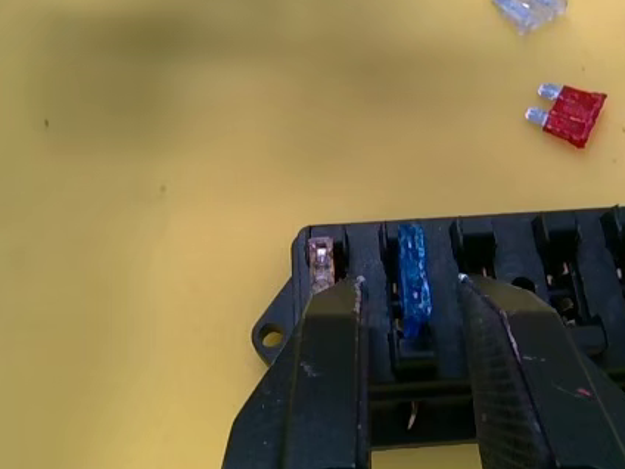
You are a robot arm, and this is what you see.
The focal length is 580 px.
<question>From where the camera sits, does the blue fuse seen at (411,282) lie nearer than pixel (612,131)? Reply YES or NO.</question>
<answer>YES.</answer>
